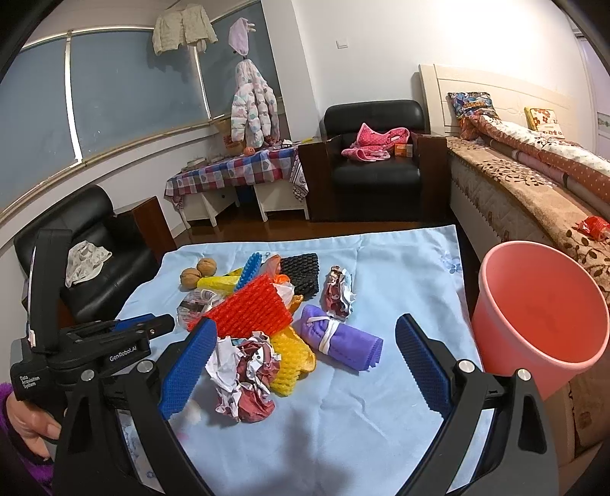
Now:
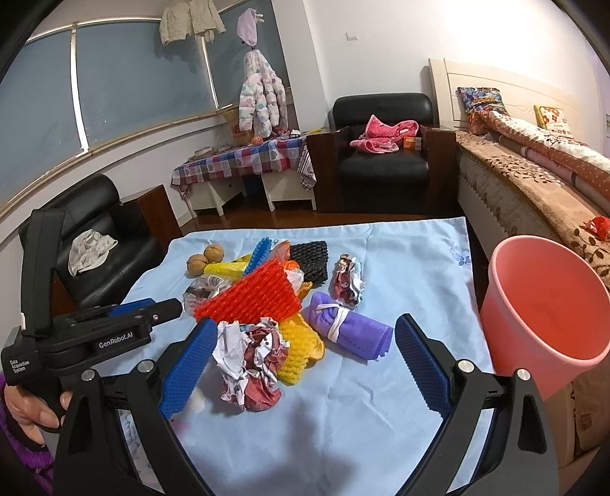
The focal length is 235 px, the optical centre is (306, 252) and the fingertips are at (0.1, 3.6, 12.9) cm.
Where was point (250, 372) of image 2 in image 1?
[243, 385]
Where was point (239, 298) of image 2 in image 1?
[231, 313]
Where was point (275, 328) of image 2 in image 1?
[266, 342]
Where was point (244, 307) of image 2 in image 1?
[236, 321]
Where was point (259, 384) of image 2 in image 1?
[253, 396]
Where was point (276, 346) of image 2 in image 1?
[268, 360]
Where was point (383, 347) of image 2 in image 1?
[374, 358]
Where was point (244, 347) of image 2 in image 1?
[237, 361]
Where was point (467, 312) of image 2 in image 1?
[458, 320]
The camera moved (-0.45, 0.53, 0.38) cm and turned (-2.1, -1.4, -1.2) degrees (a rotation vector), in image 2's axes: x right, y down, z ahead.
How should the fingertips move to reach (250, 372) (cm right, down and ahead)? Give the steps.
Match in image 1: (243, 385)
Lens distortion: too large to triangulate
Estimated depth ~ 16.8 cm
Right of the camera ~ -4.5 cm
Down from the camera ~ 9.6 cm
Offset = (right, down, depth) - fingertips = (-4.5, 9.6, 16.8) - (0.1, 3.6, 12.9) = (-4.6, 6.0, 3.9) cm
Between the fingers? no
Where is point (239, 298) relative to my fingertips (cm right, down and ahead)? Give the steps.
Match in image 1: (231, 313)
Lens distortion: small
Corrected for the turn = (231, 313) rotated by (2.1, 1.4, 1.2) degrees = (237, 302)
Parallax in y = 302 - 298 = 4 px, too small to triangulate
Estimated depth ~ 19.4 cm
Right of the camera ~ -5.8 cm
Down from the camera ~ 4.0 cm
Offset = (right, down, depth) - fingertips = (-5.8, 4.0, 19.4) - (0.1, 3.6, 12.9) = (-5.9, 0.4, 6.5) cm
Between the fingers? no
